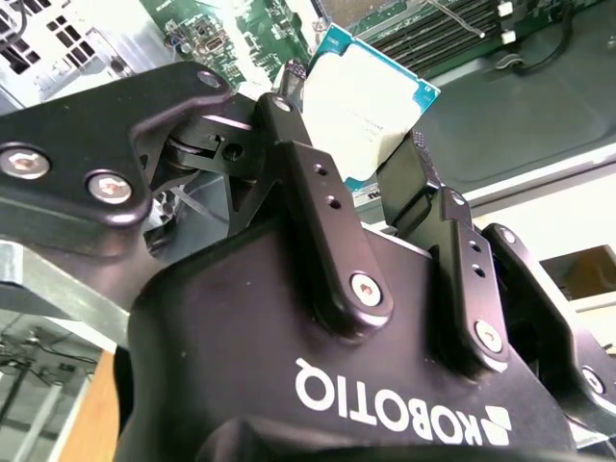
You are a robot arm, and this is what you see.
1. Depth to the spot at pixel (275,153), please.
8.7cm
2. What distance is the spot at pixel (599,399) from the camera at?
7.5cm
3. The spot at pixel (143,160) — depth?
8.1cm
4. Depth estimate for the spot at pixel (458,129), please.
25.8cm
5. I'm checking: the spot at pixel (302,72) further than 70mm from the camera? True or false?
true
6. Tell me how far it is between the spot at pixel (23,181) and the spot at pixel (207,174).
34.7cm
